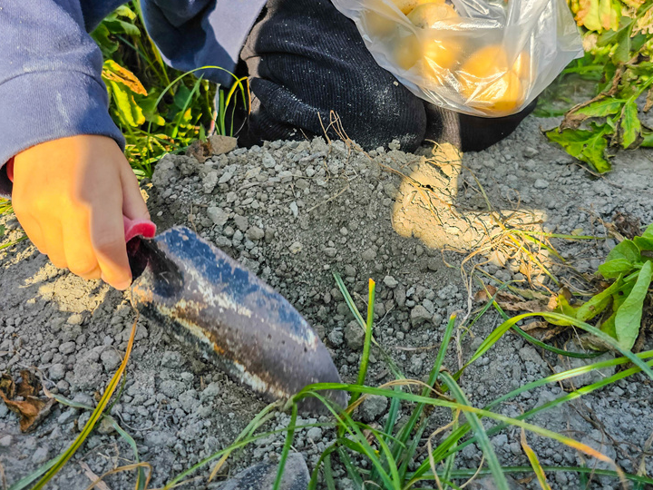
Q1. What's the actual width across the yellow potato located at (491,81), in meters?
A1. 0.053

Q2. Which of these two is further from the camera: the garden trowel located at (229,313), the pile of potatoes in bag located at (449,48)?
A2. pile of potatoes in bag

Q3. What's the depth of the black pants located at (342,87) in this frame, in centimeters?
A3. 69.7

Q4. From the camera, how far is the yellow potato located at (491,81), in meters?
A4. 0.652

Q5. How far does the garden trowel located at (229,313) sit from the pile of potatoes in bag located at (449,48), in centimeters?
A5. 27.4

